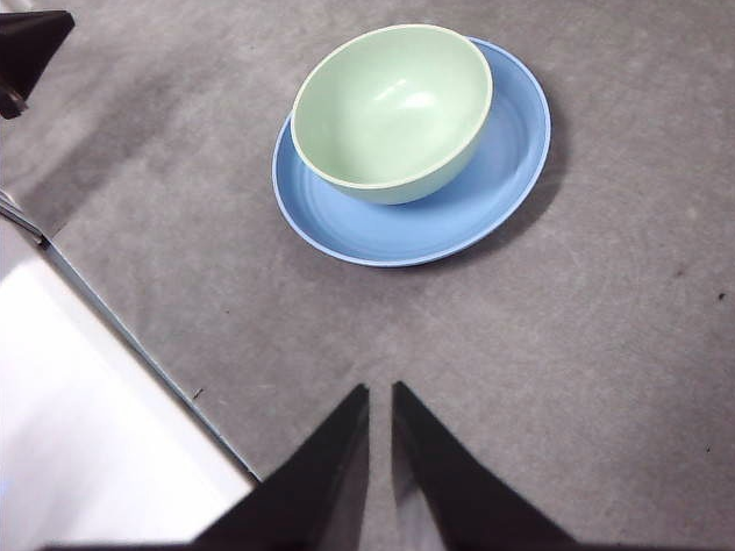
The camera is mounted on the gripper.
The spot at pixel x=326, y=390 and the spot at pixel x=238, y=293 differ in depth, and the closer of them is the spot at pixel x=326, y=390.
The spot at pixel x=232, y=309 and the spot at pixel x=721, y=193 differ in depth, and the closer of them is the spot at pixel x=721, y=193.
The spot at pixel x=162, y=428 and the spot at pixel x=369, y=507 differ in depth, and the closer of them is the spot at pixel x=369, y=507.
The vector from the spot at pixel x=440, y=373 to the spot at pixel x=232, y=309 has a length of 16 cm.
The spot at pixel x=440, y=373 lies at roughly 32 cm from the camera.
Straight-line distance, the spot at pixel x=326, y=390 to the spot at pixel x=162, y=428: 12 cm.
